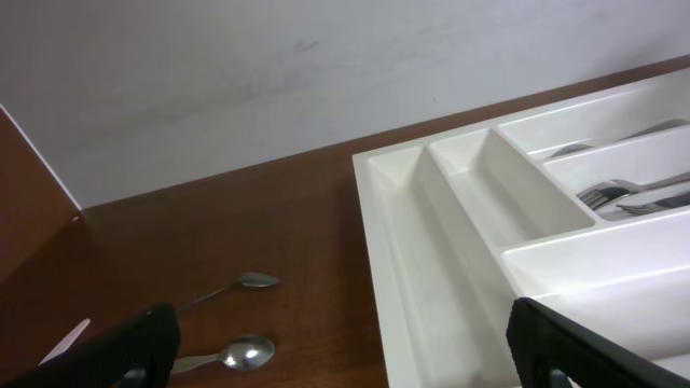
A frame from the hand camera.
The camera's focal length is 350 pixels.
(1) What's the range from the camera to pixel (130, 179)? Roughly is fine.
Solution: I'd say 64 cm.
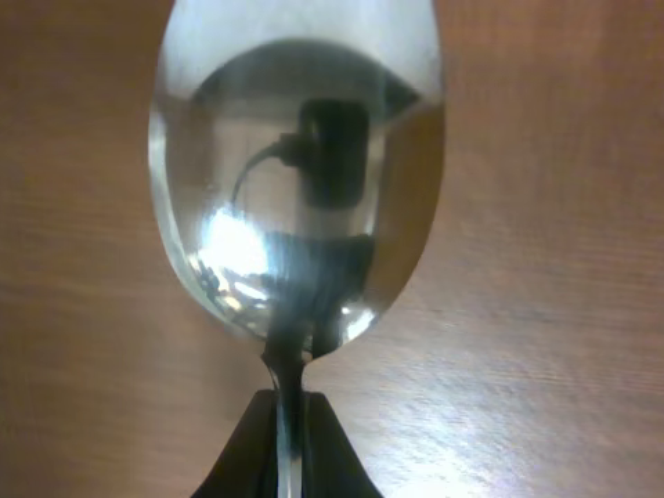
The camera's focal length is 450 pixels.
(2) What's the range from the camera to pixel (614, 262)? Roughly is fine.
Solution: I'd say 17 cm.
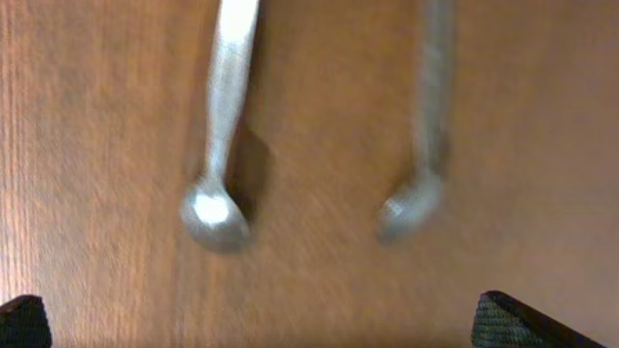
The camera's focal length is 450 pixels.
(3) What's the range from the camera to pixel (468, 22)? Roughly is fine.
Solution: I'd say 19 cm.
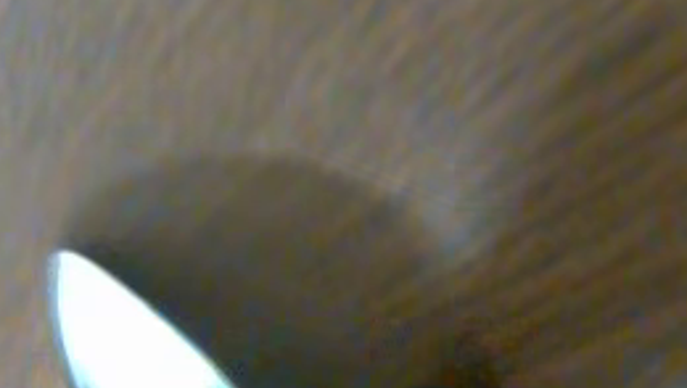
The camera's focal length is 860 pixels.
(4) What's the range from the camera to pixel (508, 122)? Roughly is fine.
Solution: I'd say 8 cm.
